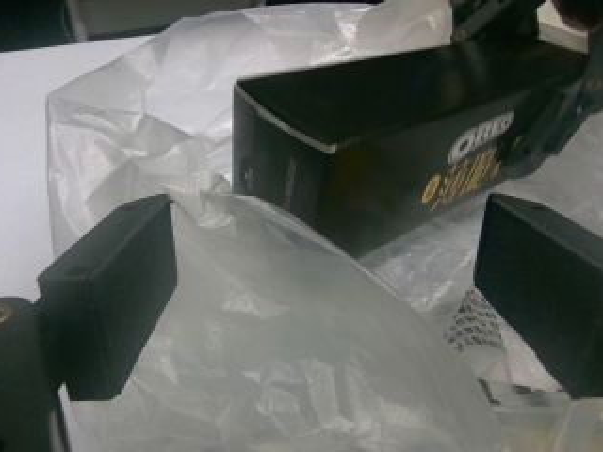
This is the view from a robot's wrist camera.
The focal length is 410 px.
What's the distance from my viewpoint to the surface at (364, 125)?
11.5 centimeters.
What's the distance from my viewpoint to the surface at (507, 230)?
9.1 centimeters.
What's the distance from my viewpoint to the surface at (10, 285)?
19.0 centimeters.
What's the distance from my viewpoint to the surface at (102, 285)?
7.1 centimeters.
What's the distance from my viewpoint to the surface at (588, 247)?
7.5 centimeters.
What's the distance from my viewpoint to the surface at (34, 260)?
20.2 centimeters.
